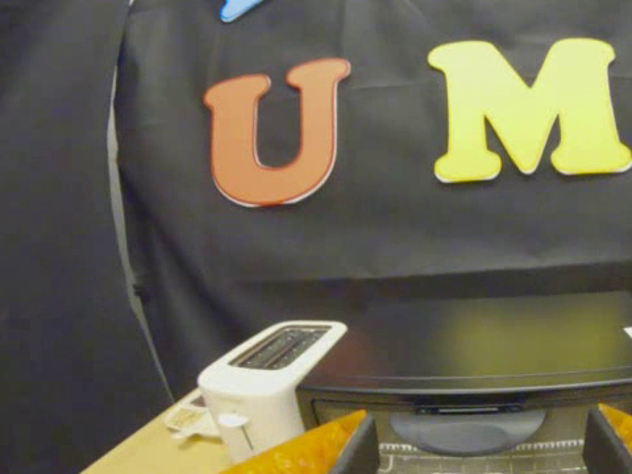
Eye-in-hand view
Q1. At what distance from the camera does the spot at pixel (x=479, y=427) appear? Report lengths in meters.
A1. 0.244 m.

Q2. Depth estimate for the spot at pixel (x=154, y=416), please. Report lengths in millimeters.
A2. 908 mm.

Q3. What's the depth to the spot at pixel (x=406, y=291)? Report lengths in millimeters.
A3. 721 mm.

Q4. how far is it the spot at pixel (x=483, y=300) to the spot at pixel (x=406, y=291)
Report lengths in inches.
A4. 10.0 in.

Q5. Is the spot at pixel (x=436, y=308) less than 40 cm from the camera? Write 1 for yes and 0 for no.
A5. 0

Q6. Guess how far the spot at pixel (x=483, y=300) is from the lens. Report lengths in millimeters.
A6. 470 mm.

